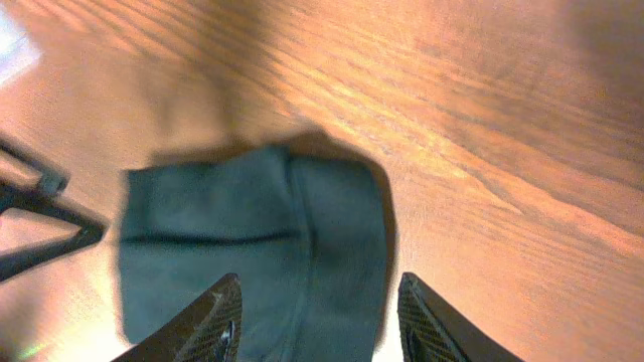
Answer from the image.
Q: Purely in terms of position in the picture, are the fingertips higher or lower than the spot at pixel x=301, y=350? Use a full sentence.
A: The fingertips are higher in the picture.
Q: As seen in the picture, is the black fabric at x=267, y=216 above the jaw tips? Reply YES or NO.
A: YES.
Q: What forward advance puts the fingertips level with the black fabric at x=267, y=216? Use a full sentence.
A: Ignoring sideways offset, the black fabric at x=267, y=216 is ahead of the fingertips along the approach axis by 6.5 in.
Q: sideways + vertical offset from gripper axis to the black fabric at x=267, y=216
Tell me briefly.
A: It's 1.8 in left and 2.8 in down.
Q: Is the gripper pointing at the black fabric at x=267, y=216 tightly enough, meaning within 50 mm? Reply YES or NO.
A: NO.
